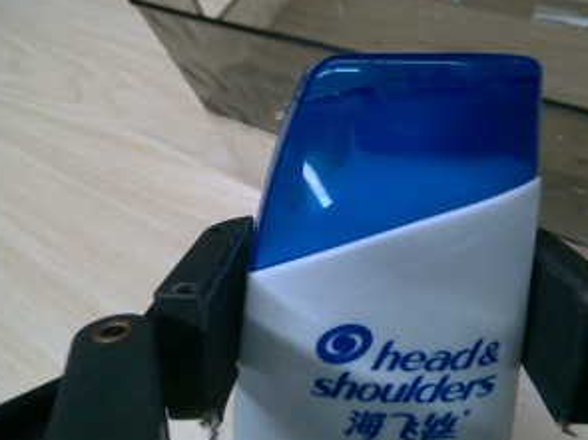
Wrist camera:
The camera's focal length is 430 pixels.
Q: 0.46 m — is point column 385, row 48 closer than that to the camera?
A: Yes.
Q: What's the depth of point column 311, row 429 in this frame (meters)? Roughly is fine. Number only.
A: 0.08
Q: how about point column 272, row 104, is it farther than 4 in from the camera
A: Yes.
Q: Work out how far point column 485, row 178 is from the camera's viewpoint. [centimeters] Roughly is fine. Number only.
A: 7
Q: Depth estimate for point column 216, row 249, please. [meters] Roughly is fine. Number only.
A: 0.08
